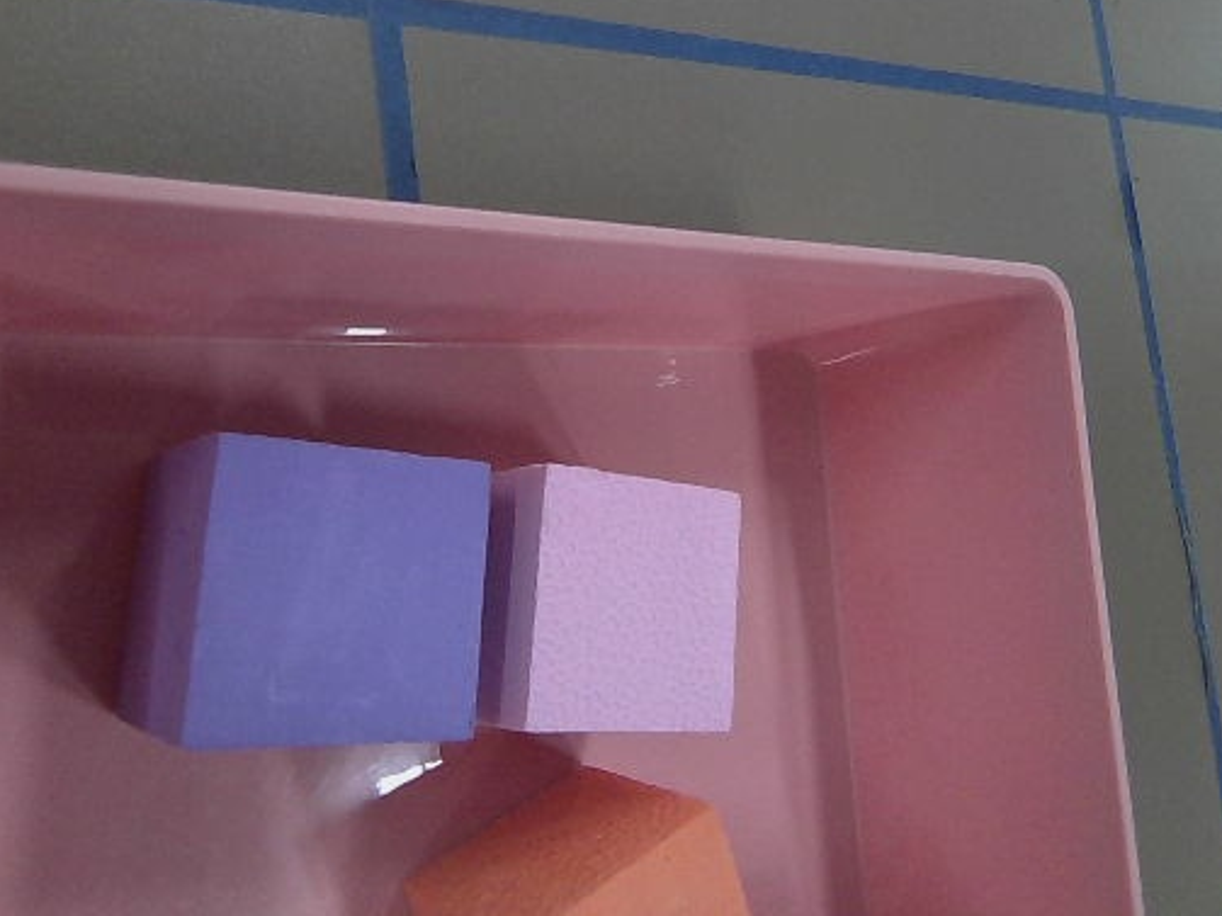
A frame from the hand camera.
If you nudge a selection box from the purple block seen at [312, 577] to the orange block seen at [603, 844] on this image using arrow keys, do you press right or left? -> right
Would the horizontal pixel coordinate of the centre be larger than that of the pink bin seen at [921, 759]? -> no
If columns are counted from the image's left edge, is the orange block seen at [603, 844]'s column number minus the purple block seen at [312, 577]'s positive or negative? -> positive
Should a person facing the camera turn right to look at the pink bin seen at [921, 759]? -> no
